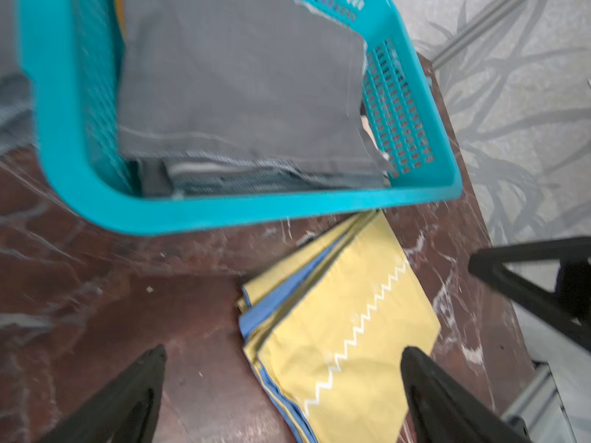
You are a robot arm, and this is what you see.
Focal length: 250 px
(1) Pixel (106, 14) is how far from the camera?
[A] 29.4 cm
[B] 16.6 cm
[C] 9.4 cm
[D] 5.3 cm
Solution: B
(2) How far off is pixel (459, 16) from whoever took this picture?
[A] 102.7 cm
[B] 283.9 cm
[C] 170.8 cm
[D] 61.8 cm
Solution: D
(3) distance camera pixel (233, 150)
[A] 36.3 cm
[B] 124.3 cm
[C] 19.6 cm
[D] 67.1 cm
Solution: C
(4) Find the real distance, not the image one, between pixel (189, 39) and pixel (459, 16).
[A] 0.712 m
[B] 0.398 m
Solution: A
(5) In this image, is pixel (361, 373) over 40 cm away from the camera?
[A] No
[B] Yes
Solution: A
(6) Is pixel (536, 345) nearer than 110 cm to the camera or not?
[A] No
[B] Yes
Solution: B
